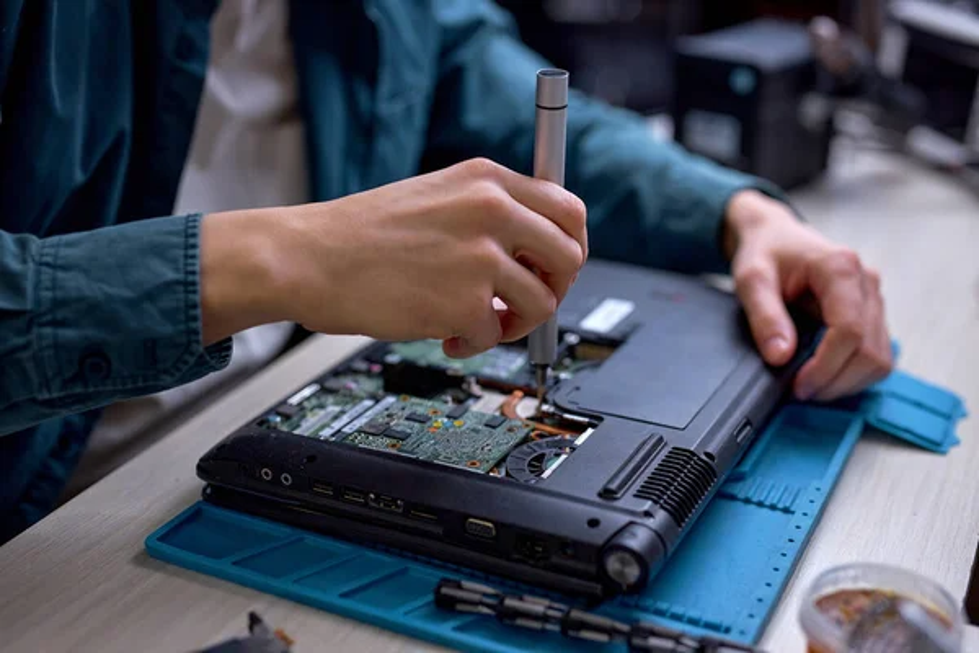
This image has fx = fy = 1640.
i need the depth for the motherboard at (441, 408)
Use cm. 94.9 cm
Quick one: the screwdriver at (550, 173) nearer the lens than the black box in background at (751, 100)? Answer yes or no. Yes
Tell me whether the point at (526, 549) is closer to the camera than the point at (93, 459). Answer yes or no. Yes
